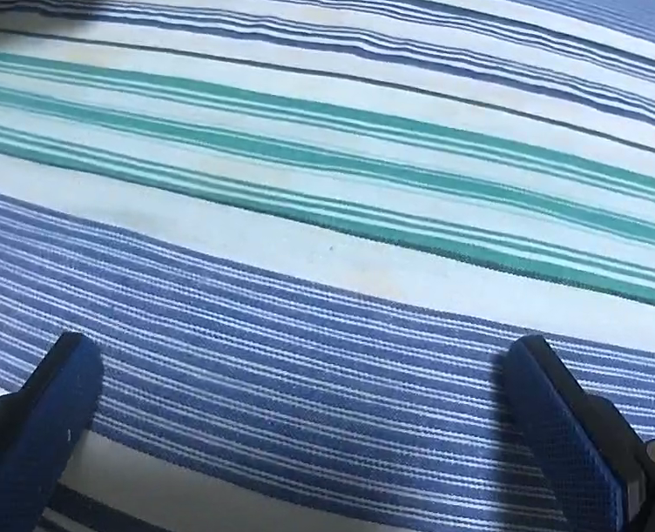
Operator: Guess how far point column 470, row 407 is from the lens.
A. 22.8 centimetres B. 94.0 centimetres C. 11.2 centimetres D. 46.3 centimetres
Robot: C.
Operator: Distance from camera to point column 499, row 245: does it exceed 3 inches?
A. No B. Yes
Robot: B.
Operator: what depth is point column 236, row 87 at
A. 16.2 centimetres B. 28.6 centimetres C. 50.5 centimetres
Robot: A.
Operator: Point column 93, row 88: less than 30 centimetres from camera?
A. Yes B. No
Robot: A.
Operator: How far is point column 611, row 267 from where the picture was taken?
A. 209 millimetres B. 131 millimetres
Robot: B.
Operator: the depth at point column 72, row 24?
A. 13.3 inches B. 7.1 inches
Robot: B.
